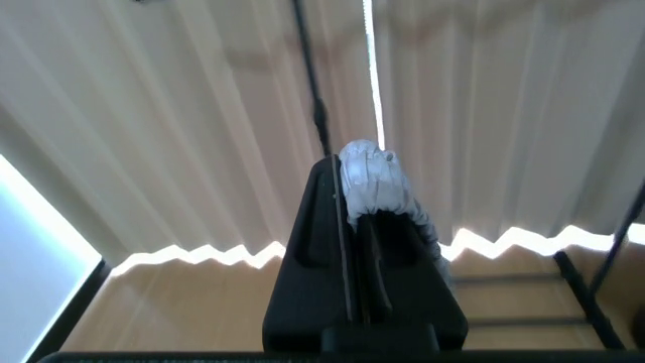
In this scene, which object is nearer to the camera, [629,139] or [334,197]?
[334,197]

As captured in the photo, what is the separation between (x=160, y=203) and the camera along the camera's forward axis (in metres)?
1.433

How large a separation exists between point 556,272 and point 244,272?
1248 mm

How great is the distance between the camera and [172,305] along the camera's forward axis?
1.474 metres

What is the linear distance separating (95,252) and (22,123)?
0.725 metres

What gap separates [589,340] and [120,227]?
188.9 centimetres

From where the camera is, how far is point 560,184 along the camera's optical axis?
3.637ft

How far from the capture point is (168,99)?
1.060 meters

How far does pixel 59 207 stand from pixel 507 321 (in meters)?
1.857

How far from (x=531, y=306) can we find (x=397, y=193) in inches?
52.19

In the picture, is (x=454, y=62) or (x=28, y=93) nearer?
(x=454, y=62)

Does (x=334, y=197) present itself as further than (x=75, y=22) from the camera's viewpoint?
No

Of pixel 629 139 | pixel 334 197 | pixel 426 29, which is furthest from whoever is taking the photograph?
pixel 629 139

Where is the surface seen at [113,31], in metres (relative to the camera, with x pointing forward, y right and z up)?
(0.948, -0.581, 0.417)

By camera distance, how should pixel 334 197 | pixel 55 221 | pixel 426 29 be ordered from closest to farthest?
pixel 334 197, pixel 426 29, pixel 55 221

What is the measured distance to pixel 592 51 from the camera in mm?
846

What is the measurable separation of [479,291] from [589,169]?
1.772 feet

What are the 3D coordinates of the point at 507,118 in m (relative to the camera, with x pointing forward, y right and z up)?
(0.972, 0.552, 0.177)

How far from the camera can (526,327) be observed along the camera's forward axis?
1085mm

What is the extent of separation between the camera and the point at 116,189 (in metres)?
1.420

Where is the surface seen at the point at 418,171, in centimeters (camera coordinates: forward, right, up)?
(115.8, 34.7, 2.5)

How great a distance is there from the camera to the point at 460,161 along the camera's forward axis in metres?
1.104

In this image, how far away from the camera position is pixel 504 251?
1309mm
